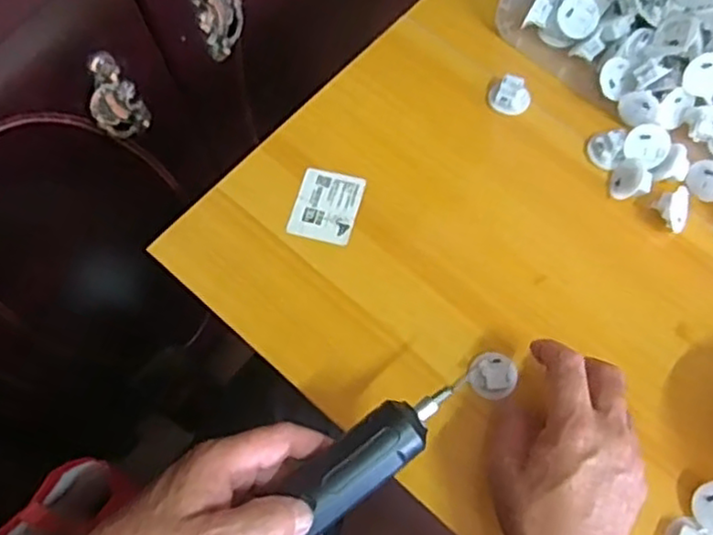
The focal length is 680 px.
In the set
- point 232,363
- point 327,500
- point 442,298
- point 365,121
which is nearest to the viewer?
point 327,500

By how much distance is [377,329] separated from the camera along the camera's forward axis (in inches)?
19.36

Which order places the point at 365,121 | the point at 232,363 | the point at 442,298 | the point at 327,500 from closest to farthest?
the point at 327,500 < the point at 442,298 < the point at 365,121 < the point at 232,363

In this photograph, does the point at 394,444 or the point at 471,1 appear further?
the point at 471,1

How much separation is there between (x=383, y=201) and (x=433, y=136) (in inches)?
2.77

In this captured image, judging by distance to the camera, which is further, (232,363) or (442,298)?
(232,363)

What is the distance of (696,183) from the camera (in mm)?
502

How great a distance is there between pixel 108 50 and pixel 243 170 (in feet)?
0.418

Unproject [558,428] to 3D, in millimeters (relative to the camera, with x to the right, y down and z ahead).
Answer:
(116, 93, 379)

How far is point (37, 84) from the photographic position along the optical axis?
482 mm

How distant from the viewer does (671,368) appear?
0.464 meters

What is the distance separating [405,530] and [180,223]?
0.549 meters

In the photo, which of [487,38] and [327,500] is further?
[487,38]

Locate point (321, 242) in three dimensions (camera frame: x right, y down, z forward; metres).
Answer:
(-0.026, -0.018, 0.522)

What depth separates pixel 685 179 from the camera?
0.504 m

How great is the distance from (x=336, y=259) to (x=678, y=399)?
0.867 feet

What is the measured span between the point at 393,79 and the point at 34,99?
0.272 m

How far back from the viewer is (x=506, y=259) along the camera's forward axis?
50.7 cm

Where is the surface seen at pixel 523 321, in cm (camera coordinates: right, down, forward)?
(12.2, 4.0, 48.6)

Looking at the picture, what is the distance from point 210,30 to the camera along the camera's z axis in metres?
0.579

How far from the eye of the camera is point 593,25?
0.542m

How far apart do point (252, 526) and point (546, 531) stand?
0.159m

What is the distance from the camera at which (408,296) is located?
1.647 ft
